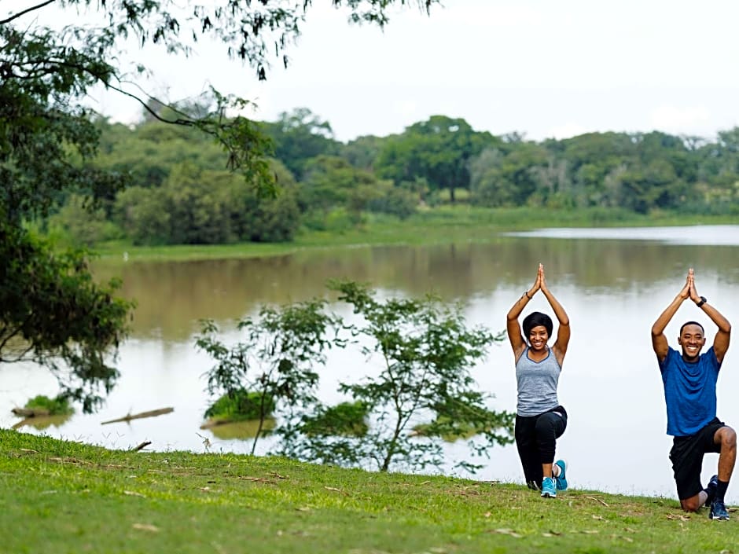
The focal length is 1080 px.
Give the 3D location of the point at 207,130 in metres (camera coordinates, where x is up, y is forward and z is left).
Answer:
(1.79, 13.21, 1.99)

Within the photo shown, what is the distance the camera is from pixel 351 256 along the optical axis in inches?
2330

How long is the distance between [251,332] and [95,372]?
4848 mm

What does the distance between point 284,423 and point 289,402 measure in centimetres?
243

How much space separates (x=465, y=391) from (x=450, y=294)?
71.4 ft

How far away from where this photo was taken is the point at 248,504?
21.1 ft

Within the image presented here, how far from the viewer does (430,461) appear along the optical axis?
50.6ft

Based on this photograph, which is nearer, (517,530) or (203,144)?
(517,530)

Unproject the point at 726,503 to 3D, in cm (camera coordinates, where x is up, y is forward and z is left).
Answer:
(-244, 1163, -385)

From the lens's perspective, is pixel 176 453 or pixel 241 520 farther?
pixel 176 453

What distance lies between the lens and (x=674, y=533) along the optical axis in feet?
22.0

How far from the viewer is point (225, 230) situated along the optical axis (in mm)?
63000

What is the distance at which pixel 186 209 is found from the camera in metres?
61.2

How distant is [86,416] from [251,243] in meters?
43.7

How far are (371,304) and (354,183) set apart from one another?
6147 cm

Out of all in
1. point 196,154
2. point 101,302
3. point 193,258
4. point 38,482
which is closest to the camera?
point 38,482

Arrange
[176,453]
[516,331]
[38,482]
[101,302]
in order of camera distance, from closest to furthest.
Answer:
[38,482] < [516,331] < [176,453] < [101,302]

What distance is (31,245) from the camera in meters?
19.3

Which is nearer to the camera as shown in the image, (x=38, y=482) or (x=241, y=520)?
(x=241, y=520)

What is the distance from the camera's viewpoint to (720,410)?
19656mm

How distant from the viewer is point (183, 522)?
537 centimetres

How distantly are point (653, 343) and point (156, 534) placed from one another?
13.3ft

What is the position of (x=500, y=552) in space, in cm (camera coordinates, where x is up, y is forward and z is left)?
(-137, 539, -65)
